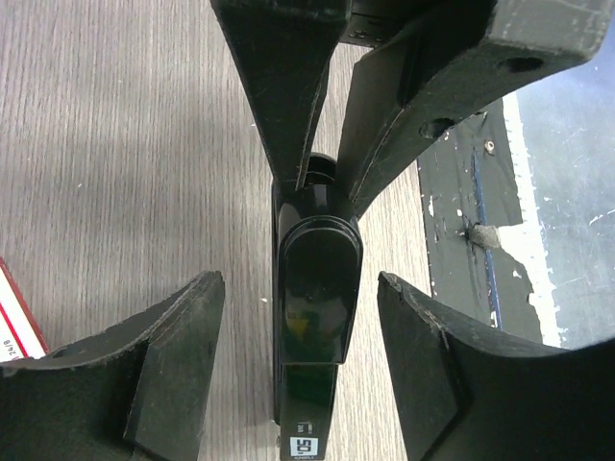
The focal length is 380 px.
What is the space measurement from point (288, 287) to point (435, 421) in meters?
0.057

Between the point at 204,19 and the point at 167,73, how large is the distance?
5.2 cm

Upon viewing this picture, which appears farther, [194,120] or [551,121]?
[551,121]

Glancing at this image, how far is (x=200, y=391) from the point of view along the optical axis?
0.390 feet

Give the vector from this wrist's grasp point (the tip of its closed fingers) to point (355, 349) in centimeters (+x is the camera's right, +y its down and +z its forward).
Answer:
(3.4, 5.8, 9.8)

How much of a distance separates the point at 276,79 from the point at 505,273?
291 mm

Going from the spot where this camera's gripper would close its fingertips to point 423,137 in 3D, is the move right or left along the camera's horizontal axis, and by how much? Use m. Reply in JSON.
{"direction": "right", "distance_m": 0.035}

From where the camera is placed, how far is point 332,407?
162 millimetres

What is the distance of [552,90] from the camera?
15.35 inches

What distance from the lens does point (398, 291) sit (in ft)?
0.400

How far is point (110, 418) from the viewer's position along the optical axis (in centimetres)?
6.4

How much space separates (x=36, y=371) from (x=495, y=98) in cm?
9.7

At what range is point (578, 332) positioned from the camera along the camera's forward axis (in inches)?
12.83

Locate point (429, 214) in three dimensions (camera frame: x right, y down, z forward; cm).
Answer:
(9.4, -1.4, 29.5)

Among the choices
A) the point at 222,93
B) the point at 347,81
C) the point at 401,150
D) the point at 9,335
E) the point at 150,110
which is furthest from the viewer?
the point at 347,81

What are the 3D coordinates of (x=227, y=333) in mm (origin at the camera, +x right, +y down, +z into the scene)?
(-47, 59, 220)

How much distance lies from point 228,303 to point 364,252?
0.331ft

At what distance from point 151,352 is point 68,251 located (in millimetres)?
151

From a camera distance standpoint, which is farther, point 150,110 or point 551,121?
point 551,121

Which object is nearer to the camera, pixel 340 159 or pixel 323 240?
pixel 323 240

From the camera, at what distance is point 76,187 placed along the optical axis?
20.6 cm

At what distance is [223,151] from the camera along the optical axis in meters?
0.243

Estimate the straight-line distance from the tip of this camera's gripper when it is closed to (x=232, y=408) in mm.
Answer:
110

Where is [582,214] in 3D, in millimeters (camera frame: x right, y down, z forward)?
(268, -17, 364)

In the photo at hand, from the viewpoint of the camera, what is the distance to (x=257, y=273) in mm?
234

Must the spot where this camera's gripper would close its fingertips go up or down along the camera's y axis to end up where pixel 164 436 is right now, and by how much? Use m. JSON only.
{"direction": "down", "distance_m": 0.030}

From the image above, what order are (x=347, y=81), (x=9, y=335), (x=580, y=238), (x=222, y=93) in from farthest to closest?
1. (x=580, y=238)
2. (x=347, y=81)
3. (x=222, y=93)
4. (x=9, y=335)
